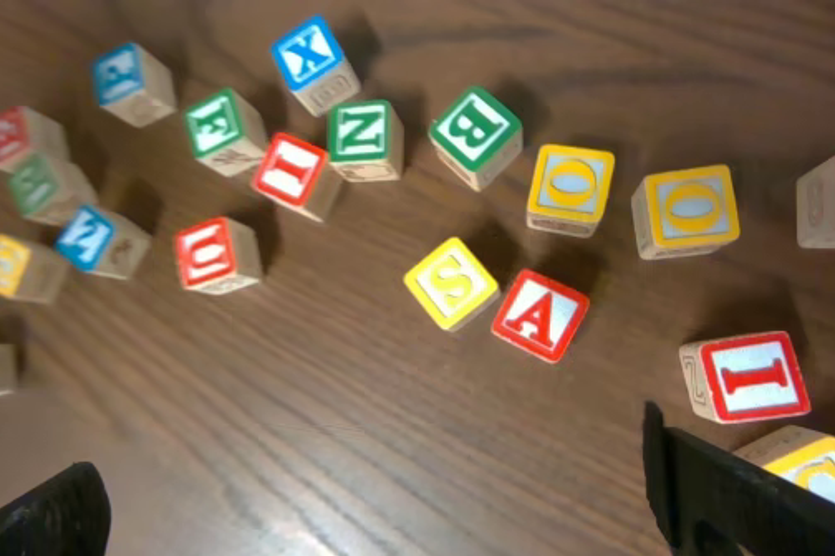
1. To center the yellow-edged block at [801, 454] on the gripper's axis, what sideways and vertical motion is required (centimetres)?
Right 15.4 centimetres / down 5.6 centimetres
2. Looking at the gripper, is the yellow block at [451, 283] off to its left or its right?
Right
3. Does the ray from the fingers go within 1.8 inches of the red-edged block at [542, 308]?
No
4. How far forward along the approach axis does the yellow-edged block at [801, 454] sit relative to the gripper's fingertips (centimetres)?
7.5 centimetres
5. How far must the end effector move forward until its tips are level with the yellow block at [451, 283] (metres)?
0.138 metres
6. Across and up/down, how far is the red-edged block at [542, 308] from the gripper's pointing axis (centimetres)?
Right 7.3 centimetres / down 2.3 centimetres
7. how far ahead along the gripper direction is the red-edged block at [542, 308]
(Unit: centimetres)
12.3 centimetres
